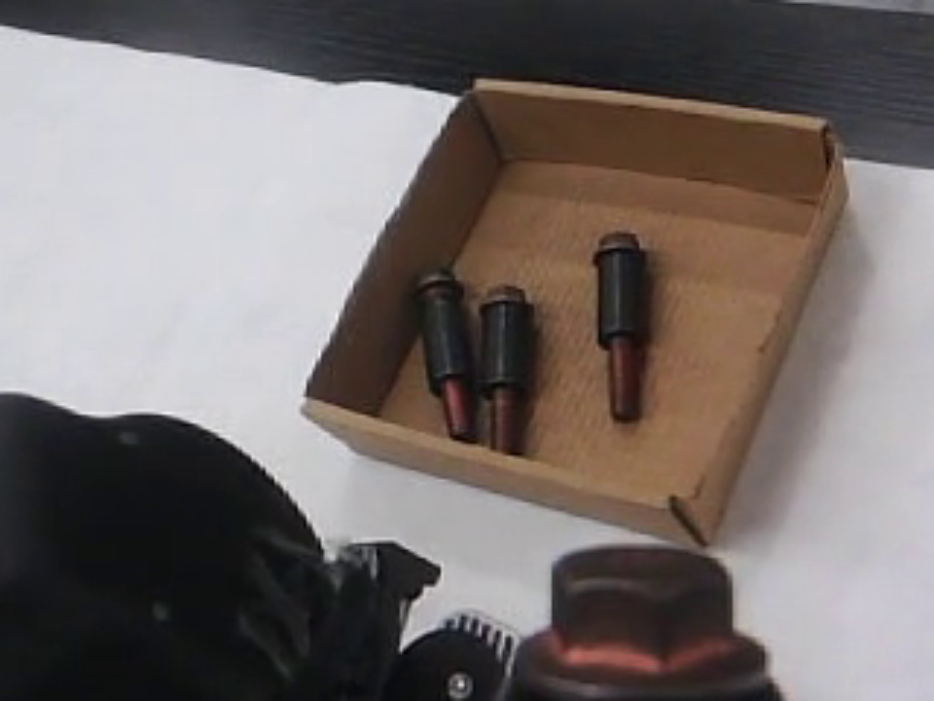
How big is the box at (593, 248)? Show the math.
Actual size ≈ 15.9 cm
Edge pixels: (499, 491), (652, 100)
Apparent size = sqrt((652 - 499)^2 + (491 - 100)^2) = 420 px
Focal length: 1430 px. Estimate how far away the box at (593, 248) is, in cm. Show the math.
Distance = focal length * actual size / apparent size = 1430 * 15.9 / 420 = 54.1 cm
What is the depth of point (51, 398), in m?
0.608
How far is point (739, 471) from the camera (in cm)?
49.4
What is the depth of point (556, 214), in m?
0.575
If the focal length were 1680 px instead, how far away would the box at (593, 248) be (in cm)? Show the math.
Distance = focal length * actual size / apparent size = 1680 * 15.9 / 420 = 63.6 cm
